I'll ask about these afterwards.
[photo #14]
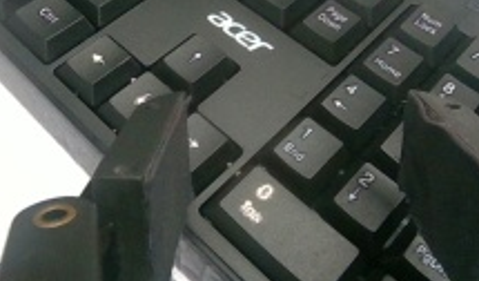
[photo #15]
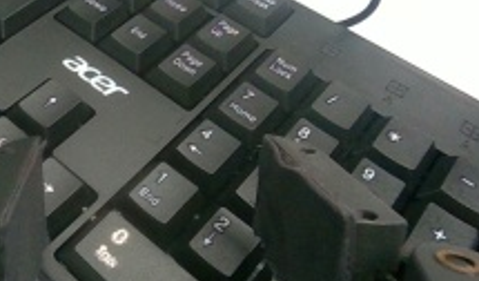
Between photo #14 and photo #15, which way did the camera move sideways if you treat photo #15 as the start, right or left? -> left
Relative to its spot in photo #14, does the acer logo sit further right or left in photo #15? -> left
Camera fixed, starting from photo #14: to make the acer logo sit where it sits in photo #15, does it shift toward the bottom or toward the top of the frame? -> toward the bottom
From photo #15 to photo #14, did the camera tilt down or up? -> down
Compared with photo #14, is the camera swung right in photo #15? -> yes
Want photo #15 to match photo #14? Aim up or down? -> down
